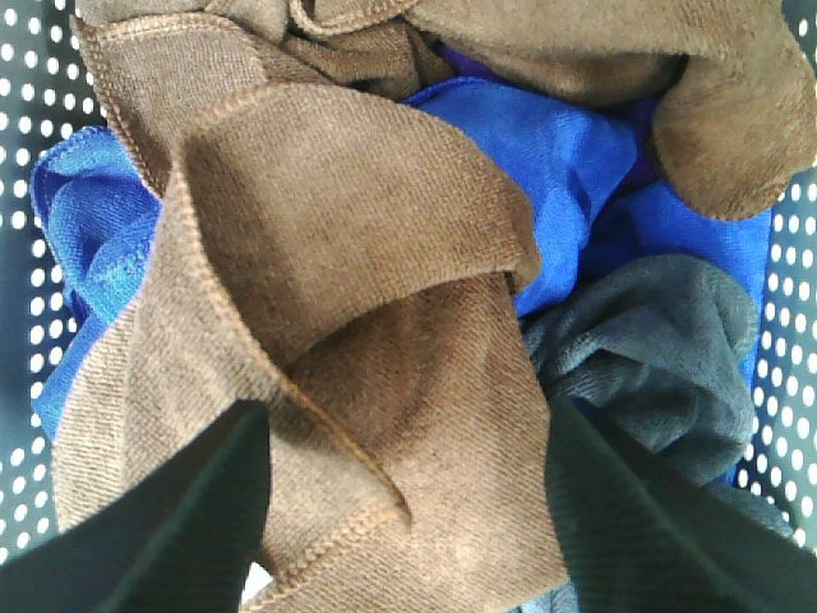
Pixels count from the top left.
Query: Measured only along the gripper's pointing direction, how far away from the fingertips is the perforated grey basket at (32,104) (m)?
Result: The forward distance from the fingertips along the gripper's pointing direction to the perforated grey basket at (32,104) is 0.109 metres.
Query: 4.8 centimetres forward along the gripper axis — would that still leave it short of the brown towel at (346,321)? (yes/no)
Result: no
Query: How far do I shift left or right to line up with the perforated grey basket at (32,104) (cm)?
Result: The left/right gap between the gripper fingers and the perforated grey basket at (32,104) measures 11.8 centimetres left.
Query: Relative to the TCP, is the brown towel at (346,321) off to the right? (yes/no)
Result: no
